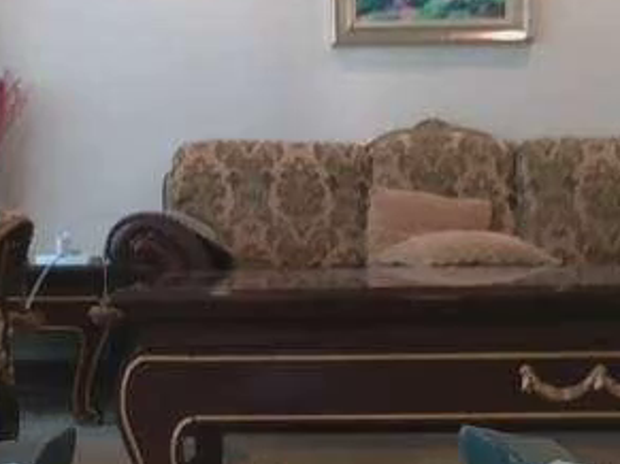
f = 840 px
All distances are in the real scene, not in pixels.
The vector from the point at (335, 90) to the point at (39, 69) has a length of 1.22 m.
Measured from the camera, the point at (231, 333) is 1.26 m away.
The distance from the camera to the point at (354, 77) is 3.45 m.
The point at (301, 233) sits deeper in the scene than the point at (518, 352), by 1.78 m.
